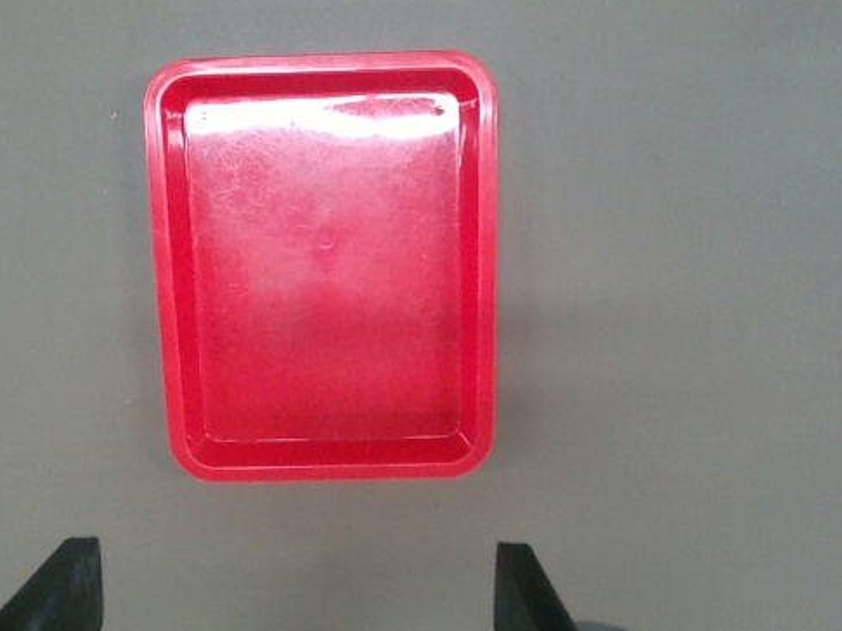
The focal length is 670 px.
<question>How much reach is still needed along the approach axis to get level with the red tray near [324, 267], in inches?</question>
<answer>15.5 inches ahead.</answer>
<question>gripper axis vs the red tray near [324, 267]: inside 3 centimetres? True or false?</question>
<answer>false</answer>
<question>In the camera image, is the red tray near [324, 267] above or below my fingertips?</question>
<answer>In the camera image, the red tray near [324, 267] is above the fingertips.</answer>
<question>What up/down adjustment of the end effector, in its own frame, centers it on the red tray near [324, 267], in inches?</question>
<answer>You'd move 2.0 inches up.</answer>
